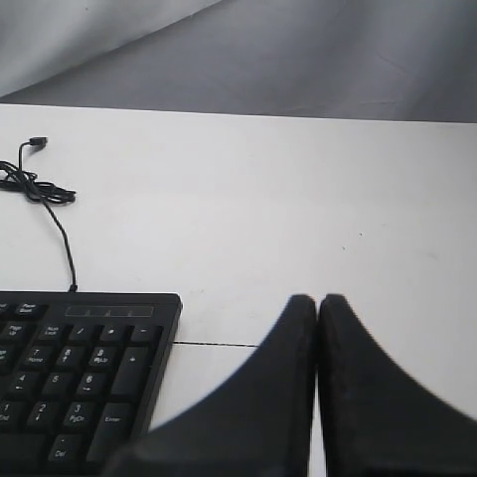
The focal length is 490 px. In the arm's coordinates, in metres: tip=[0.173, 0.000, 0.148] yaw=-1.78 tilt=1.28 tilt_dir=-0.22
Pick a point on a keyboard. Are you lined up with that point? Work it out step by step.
Keyboard: at (79, 358)
Spot straight below the gripper: below the picture
Gap right in the picture ≈ -0.133 m
Gap up in the picture ≈ 0.111 m
Picture right, in the arm's axes = (cos(yaw), sin(yaw)) = (cos(-1.78), sin(-1.78)) = (-0.208, -0.978)
Picture up, in the arm's axes = (-sin(yaw), cos(yaw)) = (0.978, -0.208)
Move = gap right * picture right + gap up * picture up = -0.133 * (-0.208, -0.978) + 0.111 * (0.978, -0.208) = (0.136, 0.107) m
Goal = tip + move = (0.173, 0.000) + (0.136, 0.107) = (0.309, 0.107) m
Distance to move = sqrt(0.136^2 + 0.107^2) = 0.173 m
Lined up (within 0.02 m)? 0.173 >= 0.02, so no
